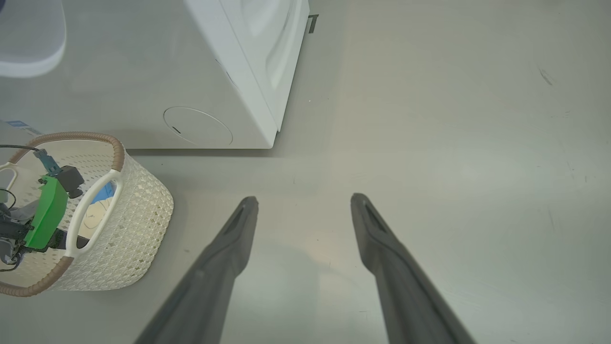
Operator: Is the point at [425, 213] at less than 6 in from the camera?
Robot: Nope.
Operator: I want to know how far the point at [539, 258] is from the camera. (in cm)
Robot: Approx. 28.3 cm.
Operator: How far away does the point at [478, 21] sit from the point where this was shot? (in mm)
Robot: Approx. 505 mm.
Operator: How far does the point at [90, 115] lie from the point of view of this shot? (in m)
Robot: Approx. 0.392 m.
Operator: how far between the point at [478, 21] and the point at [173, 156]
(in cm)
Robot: Approx. 73.1 cm.
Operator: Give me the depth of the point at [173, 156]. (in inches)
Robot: Approx. 19.3 in.
